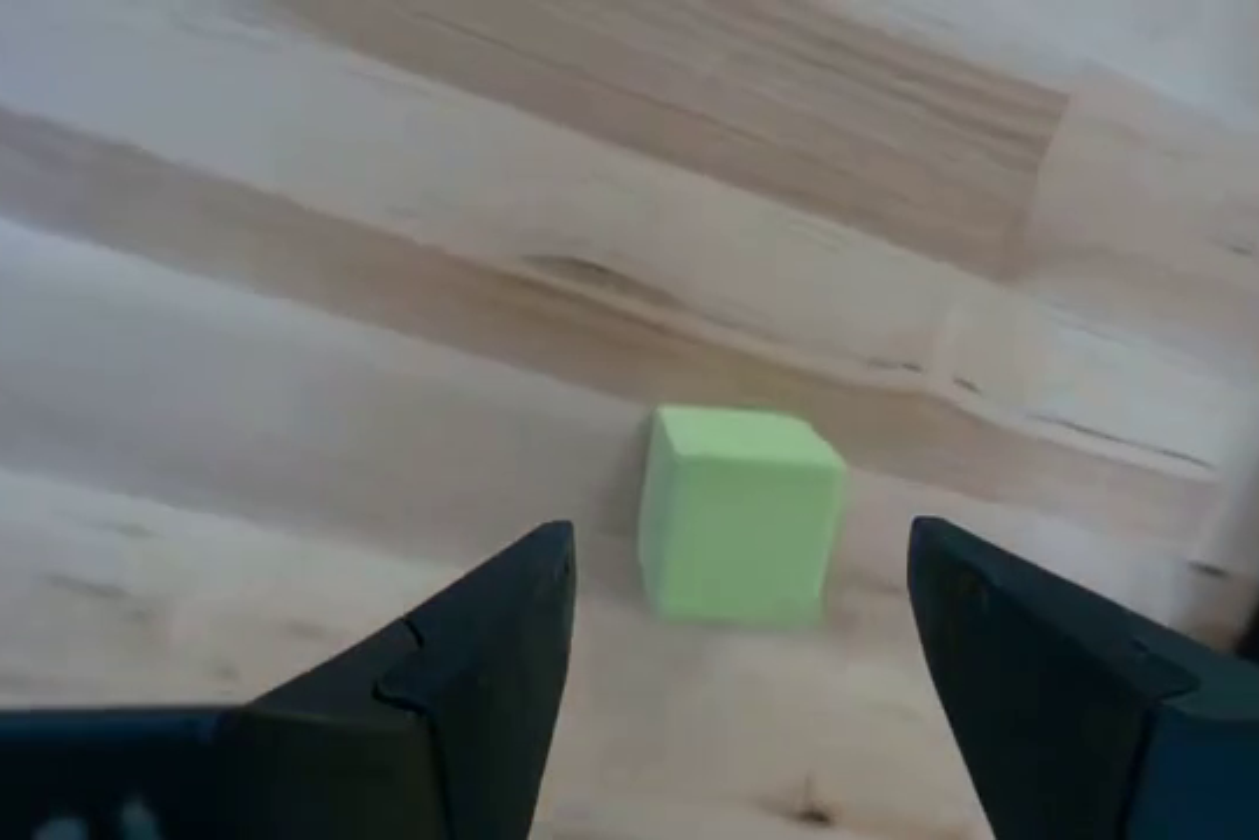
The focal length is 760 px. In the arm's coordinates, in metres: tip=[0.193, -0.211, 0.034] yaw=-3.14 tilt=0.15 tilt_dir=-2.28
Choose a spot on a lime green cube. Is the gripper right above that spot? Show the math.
Lime green cube: at (735, 514)
Spot straight below the gripper: (729, 503)
Error right in the picture ≈ 0.001 m
Error up in the picture ≈ -0.002 m
Picture right, in the arm's axes = (cos(yaw), sin(yaw)) = (cos(-3.14), sin(-3.14)) = (-1.000, -0.002)
Picture up, in the arm's axes = (-sin(yaw), cos(yaw)) = (0.002, -1.000)
Move = error right × picture right + error up × picture up = 0.001 × (-1.000, -0.002) + (-0.002) × (0.002, -1.000) = (-0.001, 0.002) m
Goal = tip + move = (0.193, -0.211) + (-0.001, 0.002) = (0.192, -0.209) m
Distance to move = √((-0.001)² + 0.002²) = 0.002 m
Lined up (within 0.02 m)? 0.002 < 0.02, so yes
